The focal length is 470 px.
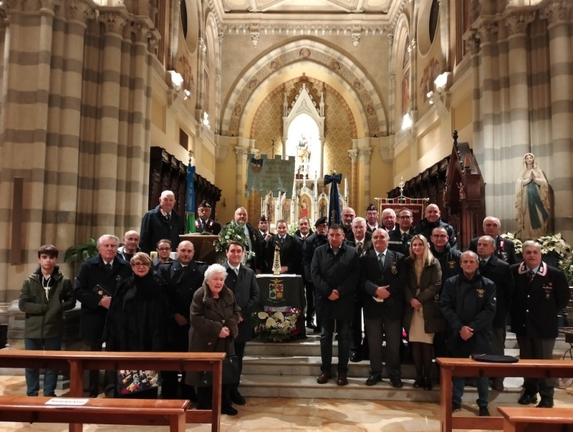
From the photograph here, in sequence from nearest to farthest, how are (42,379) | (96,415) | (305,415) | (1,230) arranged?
(96,415)
(305,415)
(42,379)
(1,230)

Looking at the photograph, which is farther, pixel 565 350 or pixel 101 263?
pixel 565 350

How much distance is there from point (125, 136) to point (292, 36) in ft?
35.8

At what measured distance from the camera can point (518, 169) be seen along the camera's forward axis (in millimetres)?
8258

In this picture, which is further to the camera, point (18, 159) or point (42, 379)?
point (18, 159)

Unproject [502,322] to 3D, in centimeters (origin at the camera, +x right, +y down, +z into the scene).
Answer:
(221, 109, 479)

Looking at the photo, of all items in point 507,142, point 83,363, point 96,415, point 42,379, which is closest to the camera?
point 96,415

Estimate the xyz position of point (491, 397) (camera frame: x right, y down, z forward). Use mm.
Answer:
(2100, 1860, 4816)

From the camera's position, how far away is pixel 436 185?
1188 centimetres

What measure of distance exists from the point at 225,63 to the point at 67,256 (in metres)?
12.4

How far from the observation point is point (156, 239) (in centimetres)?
582

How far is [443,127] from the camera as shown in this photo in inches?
470

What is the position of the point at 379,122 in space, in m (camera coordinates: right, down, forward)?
(3.54, -3.56, 17.81)

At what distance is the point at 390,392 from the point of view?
16.0ft

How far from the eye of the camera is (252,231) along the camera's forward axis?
21.6ft

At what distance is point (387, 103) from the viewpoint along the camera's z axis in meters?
17.7

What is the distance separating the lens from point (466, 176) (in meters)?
8.56

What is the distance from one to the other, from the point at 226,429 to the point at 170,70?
31.3 ft

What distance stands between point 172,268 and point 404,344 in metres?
2.86

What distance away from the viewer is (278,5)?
1741 centimetres

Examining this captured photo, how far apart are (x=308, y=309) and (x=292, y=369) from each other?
4.23 ft

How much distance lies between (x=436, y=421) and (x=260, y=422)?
159 cm

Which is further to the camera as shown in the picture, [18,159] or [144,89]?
[144,89]
